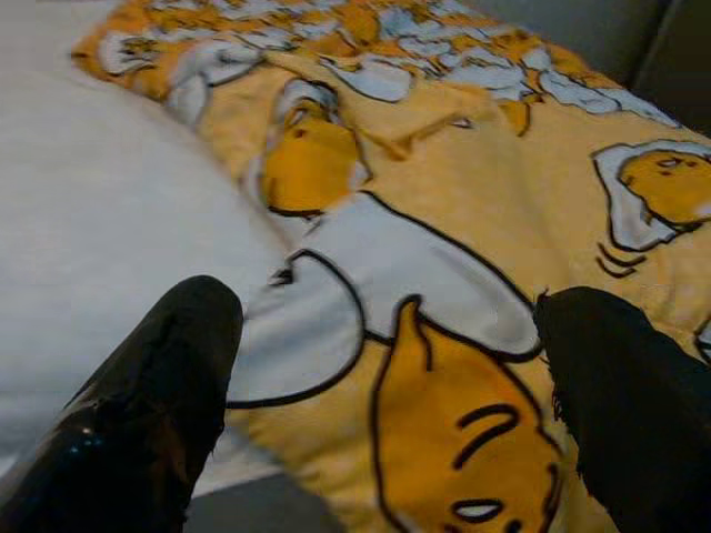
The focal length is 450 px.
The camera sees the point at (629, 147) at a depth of 0.53 meters.
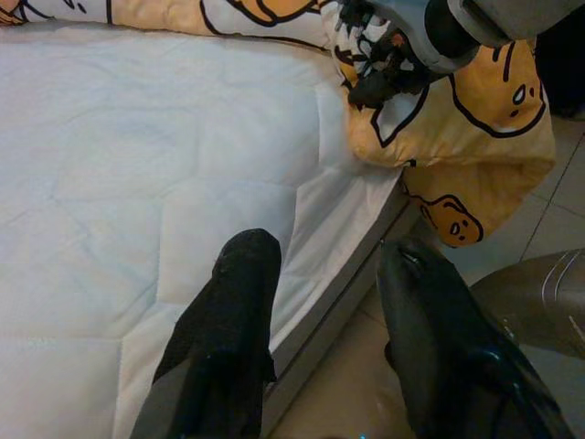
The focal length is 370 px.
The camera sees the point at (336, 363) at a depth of 0.84 meters.
